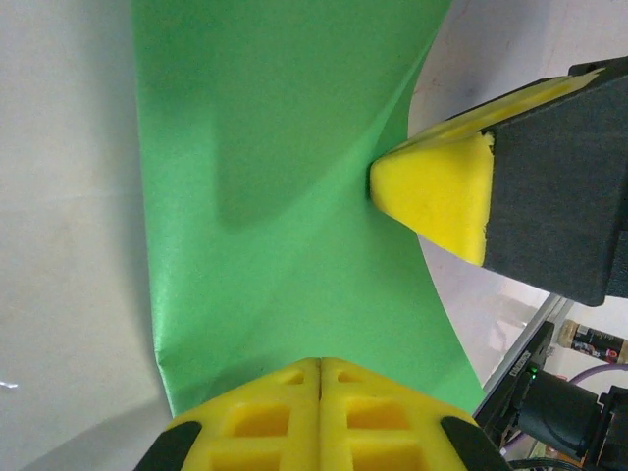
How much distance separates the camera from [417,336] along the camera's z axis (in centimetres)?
17.3

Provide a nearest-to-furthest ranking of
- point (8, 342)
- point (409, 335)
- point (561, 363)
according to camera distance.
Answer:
point (8, 342) → point (409, 335) → point (561, 363)

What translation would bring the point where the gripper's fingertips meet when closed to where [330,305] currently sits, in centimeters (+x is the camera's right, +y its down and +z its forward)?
(0.3, -1.2, 3.0)

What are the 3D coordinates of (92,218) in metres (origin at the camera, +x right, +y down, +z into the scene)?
(-0.039, -0.003, 0.068)

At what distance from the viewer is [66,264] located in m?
0.07

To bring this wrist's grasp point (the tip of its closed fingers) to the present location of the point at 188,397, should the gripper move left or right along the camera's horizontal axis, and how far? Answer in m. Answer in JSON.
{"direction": "left", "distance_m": 0.031}

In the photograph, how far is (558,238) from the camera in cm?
9.6

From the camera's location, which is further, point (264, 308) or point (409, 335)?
point (409, 335)

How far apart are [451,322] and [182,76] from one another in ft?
0.63

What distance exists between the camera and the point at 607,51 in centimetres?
30.5

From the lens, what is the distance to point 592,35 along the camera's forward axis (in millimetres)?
262

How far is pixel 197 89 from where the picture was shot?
7.4cm

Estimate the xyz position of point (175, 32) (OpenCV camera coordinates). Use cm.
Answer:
(-2.5, -3.6, 6.9)

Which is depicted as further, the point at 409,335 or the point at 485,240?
the point at 409,335

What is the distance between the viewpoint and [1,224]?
58 millimetres

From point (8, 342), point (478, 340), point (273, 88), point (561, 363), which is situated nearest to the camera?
point (8, 342)

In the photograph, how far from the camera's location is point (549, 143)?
0.293 feet

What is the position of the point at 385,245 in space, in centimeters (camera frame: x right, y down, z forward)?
(2.5, 0.4, 13.7)

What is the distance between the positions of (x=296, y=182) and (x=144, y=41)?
4.6cm

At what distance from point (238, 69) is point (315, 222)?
0.04m

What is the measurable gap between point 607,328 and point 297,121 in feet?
1.99

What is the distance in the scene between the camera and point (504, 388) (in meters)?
0.35

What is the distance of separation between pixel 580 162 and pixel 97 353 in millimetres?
113

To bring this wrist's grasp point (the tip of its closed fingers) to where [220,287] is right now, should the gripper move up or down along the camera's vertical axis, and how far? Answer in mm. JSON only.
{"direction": "up", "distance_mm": 23}

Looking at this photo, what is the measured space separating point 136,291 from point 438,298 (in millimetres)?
137

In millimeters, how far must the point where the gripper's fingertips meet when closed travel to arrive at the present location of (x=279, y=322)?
21

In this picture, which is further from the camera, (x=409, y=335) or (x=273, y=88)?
(x=409, y=335)
